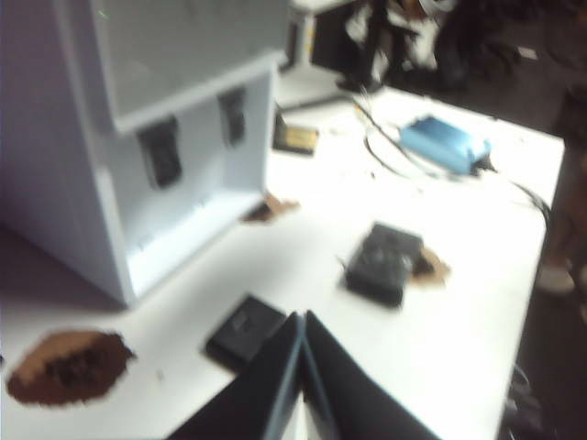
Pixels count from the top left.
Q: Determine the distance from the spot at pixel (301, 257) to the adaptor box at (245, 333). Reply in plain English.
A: Approximately 15 cm.
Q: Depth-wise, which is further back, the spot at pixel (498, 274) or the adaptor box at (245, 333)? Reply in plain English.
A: The spot at pixel (498, 274) sits farther back.
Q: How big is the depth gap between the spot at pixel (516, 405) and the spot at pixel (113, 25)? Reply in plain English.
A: 88 cm behind.
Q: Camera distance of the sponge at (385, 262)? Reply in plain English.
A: It's 49 cm away.
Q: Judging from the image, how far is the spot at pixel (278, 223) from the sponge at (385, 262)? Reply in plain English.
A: It comes to 16 cm.
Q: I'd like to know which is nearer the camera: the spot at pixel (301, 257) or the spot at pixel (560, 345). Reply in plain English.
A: The spot at pixel (301, 257) is the nearer one.
